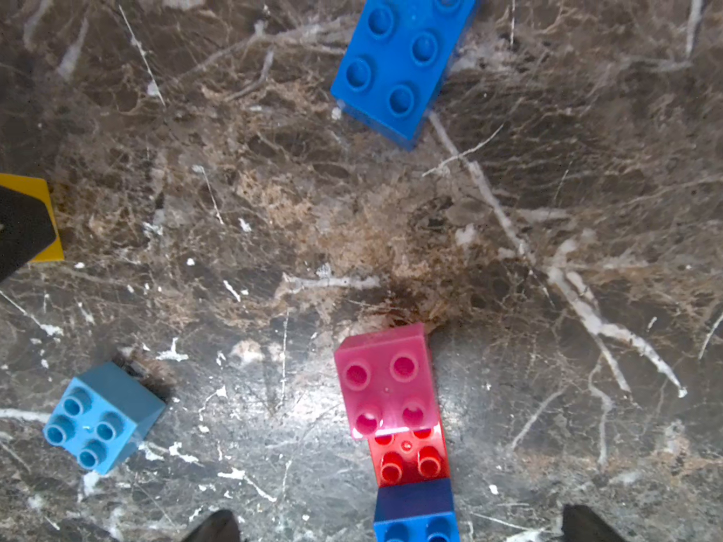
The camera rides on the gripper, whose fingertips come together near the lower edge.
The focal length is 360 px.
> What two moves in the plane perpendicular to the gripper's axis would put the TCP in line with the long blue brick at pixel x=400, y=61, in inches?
0.1 in left; 4.2 in up
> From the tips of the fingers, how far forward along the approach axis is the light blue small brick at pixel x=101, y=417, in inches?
about 2.3 in
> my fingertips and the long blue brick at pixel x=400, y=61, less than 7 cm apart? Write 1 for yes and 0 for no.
0
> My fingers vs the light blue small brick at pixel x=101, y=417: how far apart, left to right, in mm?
129 mm left
